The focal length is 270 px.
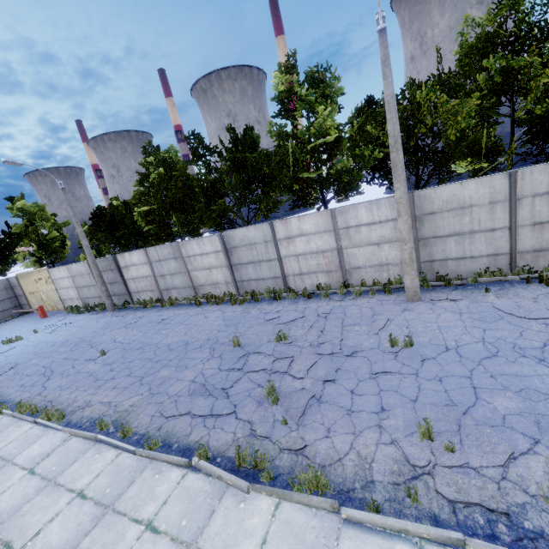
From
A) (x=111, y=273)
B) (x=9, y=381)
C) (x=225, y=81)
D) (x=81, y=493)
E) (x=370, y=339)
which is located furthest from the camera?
(x=225, y=81)

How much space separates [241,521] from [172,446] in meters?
2.47

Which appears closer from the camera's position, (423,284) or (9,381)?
(423,284)

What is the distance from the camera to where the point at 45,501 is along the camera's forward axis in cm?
540

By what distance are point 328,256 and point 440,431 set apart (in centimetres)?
859

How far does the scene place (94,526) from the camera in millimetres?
4695

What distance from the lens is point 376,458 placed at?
468 centimetres

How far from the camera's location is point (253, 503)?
4.44 m

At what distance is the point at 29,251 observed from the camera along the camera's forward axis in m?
30.0

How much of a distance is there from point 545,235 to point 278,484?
1131 cm

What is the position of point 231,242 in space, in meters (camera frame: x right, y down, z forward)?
(-2.30, -1.71, 14.59)

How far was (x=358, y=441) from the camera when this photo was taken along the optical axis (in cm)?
507

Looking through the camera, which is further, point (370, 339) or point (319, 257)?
point (319, 257)

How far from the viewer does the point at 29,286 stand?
25.1m

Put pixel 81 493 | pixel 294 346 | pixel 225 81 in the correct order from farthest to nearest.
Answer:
pixel 225 81, pixel 294 346, pixel 81 493

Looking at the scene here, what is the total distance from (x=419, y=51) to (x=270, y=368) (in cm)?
8241

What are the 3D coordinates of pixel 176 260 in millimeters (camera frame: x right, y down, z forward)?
(-5943, -856, 16609)

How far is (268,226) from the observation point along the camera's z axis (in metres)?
13.4

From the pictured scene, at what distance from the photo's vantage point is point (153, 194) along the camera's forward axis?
19656 millimetres

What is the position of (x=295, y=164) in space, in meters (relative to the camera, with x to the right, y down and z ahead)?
(1.07, -5.59, 13.91)

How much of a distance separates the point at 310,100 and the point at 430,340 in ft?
39.3

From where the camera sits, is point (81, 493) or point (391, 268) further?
point (391, 268)

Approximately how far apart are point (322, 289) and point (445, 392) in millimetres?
6979
